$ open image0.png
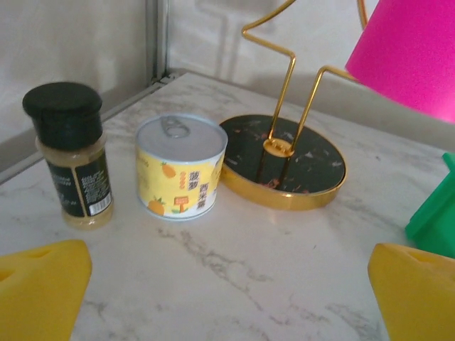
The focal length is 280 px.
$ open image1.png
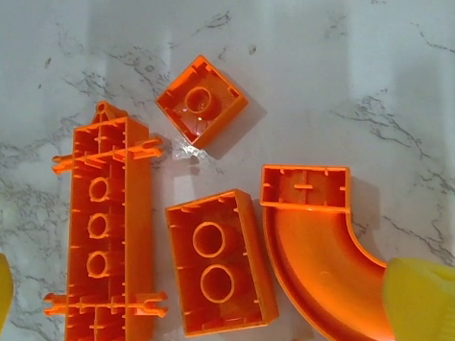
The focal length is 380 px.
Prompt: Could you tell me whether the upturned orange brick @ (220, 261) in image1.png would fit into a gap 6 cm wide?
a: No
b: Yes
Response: b: Yes

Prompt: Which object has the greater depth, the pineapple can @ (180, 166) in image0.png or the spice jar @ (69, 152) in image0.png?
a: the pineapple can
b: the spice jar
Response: a: the pineapple can

